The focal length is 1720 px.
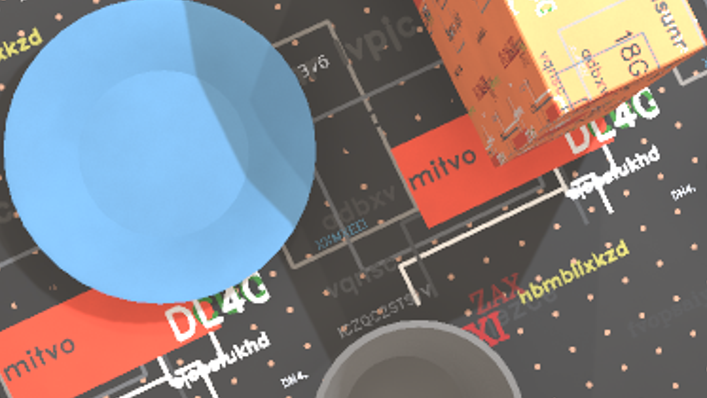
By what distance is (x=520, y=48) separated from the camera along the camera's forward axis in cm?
63.1

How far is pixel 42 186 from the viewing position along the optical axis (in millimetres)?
800

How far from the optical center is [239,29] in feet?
2.633

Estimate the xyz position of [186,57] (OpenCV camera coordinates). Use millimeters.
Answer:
(-77, -66, 813)

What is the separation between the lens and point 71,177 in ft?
2.653

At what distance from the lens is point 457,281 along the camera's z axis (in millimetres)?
818

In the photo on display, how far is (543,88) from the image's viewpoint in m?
0.624

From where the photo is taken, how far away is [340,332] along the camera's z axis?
0.814 meters

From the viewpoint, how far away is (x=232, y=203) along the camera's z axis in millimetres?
813

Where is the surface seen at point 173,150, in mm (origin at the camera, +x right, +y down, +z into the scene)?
(-84, -22, 814)

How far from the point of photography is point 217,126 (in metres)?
0.815
